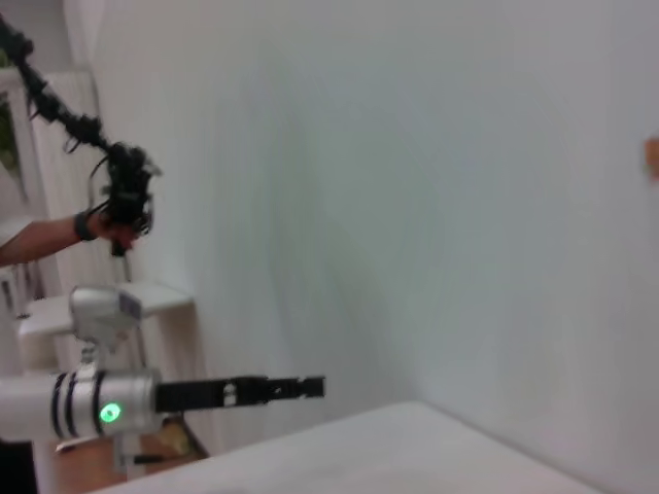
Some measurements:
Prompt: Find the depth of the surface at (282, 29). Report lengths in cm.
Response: About 112.0 cm.

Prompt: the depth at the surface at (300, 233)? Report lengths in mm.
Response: About 1177 mm.

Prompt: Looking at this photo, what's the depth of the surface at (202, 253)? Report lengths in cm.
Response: About 178.4 cm.

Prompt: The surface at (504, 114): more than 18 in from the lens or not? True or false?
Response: True.

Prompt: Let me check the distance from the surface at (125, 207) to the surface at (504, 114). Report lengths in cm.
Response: About 73.0 cm.

